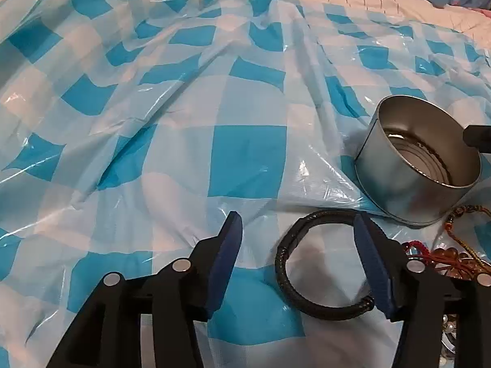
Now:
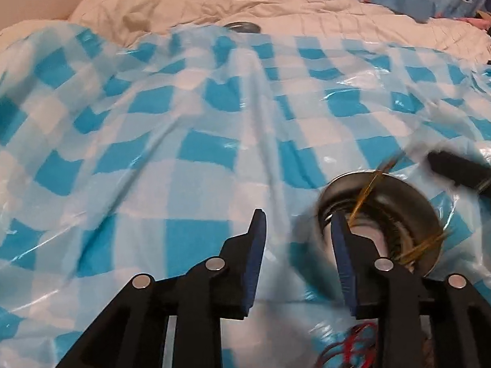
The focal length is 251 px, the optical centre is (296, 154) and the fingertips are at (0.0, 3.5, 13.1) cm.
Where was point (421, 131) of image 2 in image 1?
[443, 89]
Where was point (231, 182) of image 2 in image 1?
[282, 99]
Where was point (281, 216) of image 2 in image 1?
[332, 132]
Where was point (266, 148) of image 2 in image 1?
[312, 78]
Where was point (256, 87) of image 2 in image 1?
[298, 31]
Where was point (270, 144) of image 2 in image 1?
[317, 74]
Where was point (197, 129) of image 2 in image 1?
[243, 58]
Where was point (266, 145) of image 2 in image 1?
[312, 76]
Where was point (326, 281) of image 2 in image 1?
[378, 193]
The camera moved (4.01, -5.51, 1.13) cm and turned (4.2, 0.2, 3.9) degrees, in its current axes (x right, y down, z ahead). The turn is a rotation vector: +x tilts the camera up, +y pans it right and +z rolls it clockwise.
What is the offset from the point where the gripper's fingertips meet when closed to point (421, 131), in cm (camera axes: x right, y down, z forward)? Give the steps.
Match in image 1: (443, 89)
Lens distortion: too large to triangulate
Depth ≈ 30.0 cm
Right of the camera ≈ 16.4 cm
Down from the camera ≈ -3.1 cm
From the fingertips = (right, down, depth) - fingertips = (16.4, -3.1, 30.0) - (0.0, 3.5, 13.1) = (16.4, -6.6, 16.9) cm
Between the fingers? no
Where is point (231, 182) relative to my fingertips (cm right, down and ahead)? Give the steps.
Match in image 1: (282, 99)
Lens distortion: small
With the camera's turn undone = (282, 99) rotated by (-4.2, -0.2, -3.9) degrees = (278, 119)
Disparity in y = 119 - 182 = -63 px
Pixels from centre = 119 - 154 = -35 px
Depth = (focal length * move down - pixels from centre * move ahead) / disparity = (251 * (-5.51) - (-35) * 1.13) / (-63) = (-1383.01 - (-39.55)) / (-63) = -1343.46 / (-63) = 21.3 cm
Right of the camera ≈ -5.7 cm
Down from the camera ≈ 2.4 cm
From the fingertips = (right, down, depth) - fingertips = (-5.7, 2.4, 21.3) - (0.0, 3.5, 13.1) = (-5.7, -1.1, 8.2) cm
Between the fingers? no
